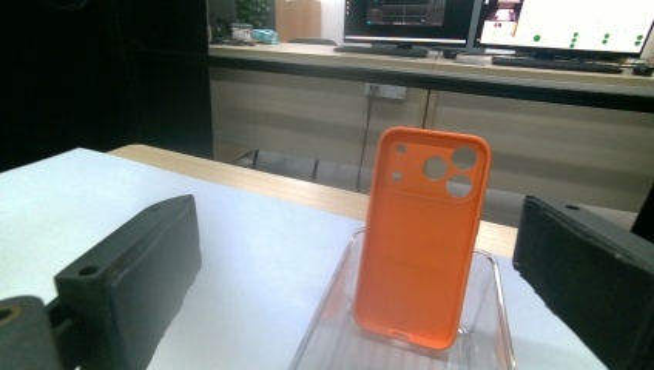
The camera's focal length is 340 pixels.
**Question:** What's the camera's distance to the case? Give it in mm. Return JSON.
**Answer:** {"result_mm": 239}

**Question:** Can the camera see the tray right now? Return JSON.
**Answer:** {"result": true}

